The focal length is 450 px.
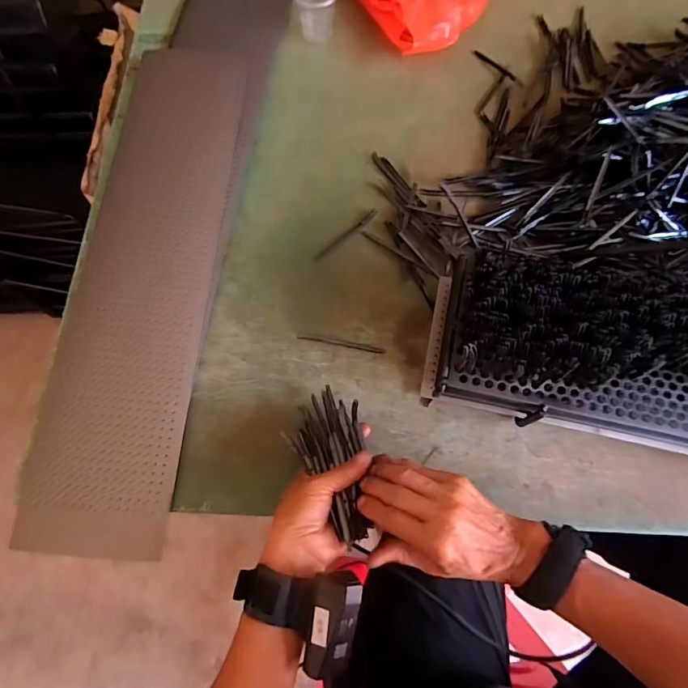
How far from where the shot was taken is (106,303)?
48.8cm

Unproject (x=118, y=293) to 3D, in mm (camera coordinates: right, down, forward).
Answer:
(-246, -55, 492)

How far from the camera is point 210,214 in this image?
53.1cm

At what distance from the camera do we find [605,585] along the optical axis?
0.329 meters

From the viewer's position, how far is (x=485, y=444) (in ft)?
1.519

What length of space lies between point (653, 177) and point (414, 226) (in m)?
0.267

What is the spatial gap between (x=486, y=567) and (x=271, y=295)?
345mm

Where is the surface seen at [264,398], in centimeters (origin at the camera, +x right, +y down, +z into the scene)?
(-8.5, 5.8, 47.8)

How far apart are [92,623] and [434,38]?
3.869 feet

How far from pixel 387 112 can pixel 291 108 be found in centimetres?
12.8

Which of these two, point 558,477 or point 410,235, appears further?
point 410,235

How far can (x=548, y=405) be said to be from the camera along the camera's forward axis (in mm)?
414

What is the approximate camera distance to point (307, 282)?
1.729ft

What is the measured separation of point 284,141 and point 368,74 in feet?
0.531

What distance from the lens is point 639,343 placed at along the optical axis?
379mm

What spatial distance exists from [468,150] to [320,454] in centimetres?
42.5

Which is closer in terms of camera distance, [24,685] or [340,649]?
[340,649]

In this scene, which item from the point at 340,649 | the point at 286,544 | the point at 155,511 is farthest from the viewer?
the point at 155,511

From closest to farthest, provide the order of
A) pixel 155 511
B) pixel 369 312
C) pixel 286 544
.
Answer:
pixel 286 544 → pixel 155 511 → pixel 369 312

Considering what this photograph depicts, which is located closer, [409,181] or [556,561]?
[556,561]

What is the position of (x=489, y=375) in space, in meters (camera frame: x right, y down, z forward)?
(0.136, 0.029, 0.421)

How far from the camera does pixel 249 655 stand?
0.336 m

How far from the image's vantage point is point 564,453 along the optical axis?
45.9 cm
